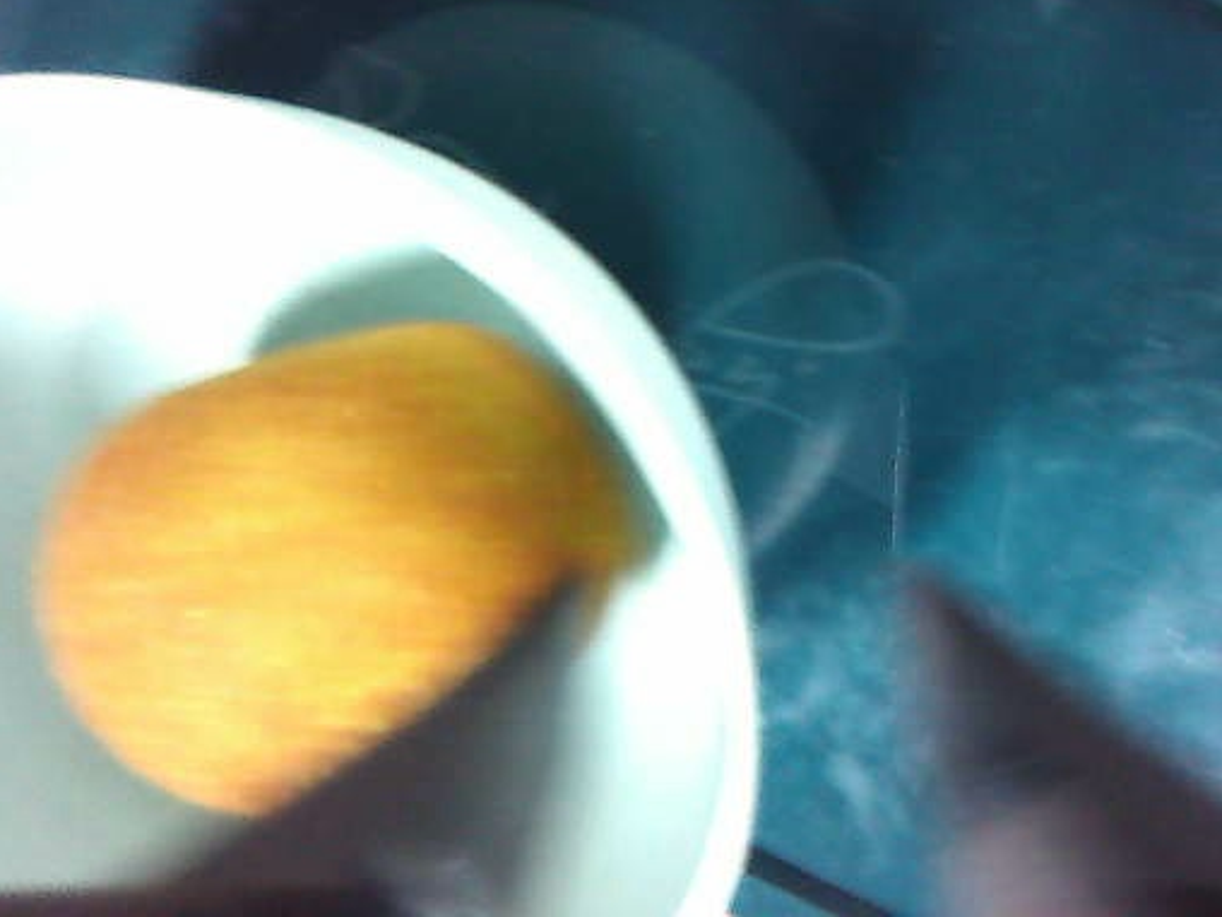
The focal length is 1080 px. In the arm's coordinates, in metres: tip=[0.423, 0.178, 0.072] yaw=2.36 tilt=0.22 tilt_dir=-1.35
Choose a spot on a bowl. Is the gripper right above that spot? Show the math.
Bowl: at (159, 232)
Where the gripper would land: (752, 597)
Error right in the image ≈ -0.071 m
Error up in the image ≈ 0.038 m
Image right, in the arm's axes = (cos(yaw), sin(yaw)) = (cos(2.36), sin(2.36)) = (-0.710, 0.704)
Image up, in the arm's axes = (-sin(yaw), cos(yaw)) = (-0.704, -0.710)
Move = error right × image right + error up × image up = -0.071 × (-0.710, 0.704) + 0.038 × (-0.704, -0.710) = (0.024, -0.077) m
New position = tip + move = (0.423, 0.178) + (0.024, -0.077) = (0.447, 0.101) m
Distance to move = √(0.024² + (-0.077)²) = 0.081 m
Lined up (within 0.02 m)? 0.081 ≥ 0.02, so no
